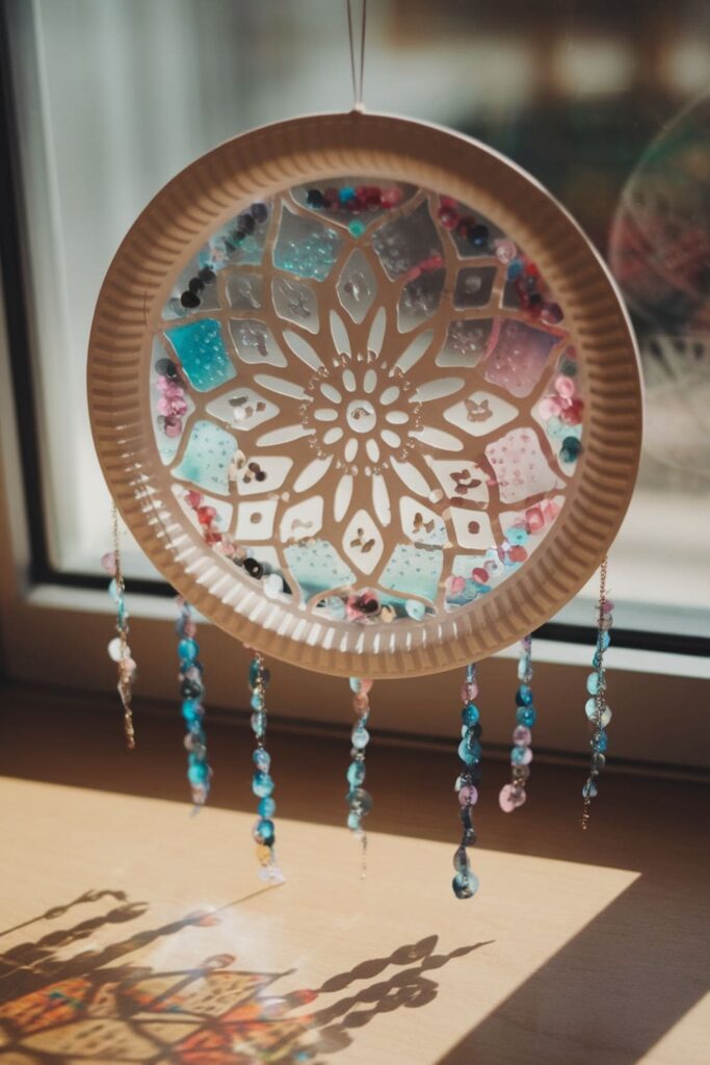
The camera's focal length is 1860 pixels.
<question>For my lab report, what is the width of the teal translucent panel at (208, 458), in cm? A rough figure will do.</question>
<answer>My estimate is 3 cm.</answer>
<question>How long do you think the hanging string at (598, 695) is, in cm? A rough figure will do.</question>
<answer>About 11 cm.</answer>
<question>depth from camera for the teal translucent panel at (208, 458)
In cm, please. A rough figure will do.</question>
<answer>Approximately 78 cm.</answer>
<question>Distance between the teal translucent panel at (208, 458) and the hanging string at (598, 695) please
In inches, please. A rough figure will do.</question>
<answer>Best guess: 8 in.</answer>
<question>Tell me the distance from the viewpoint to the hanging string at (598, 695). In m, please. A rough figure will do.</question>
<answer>0.78 m.</answer>
